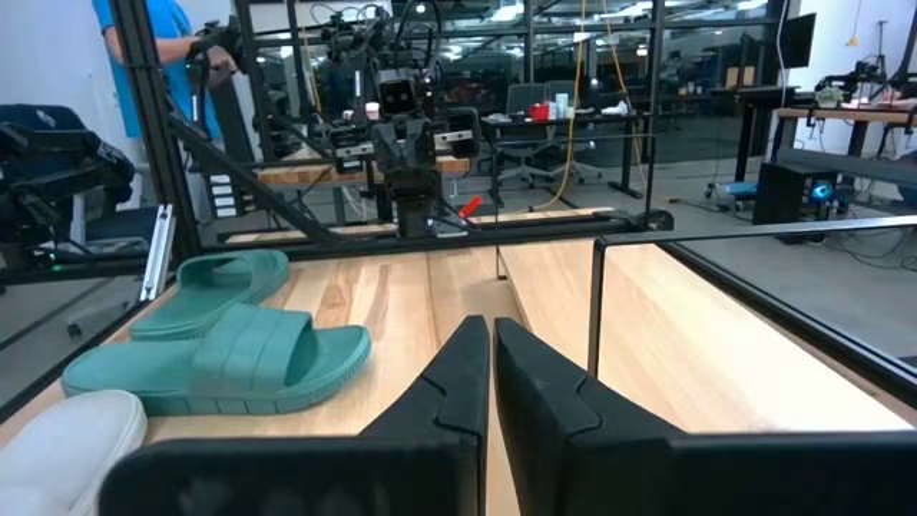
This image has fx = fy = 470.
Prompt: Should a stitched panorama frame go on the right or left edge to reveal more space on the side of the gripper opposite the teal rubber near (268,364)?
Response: Right.

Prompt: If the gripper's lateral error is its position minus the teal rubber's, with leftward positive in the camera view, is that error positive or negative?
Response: Negative.

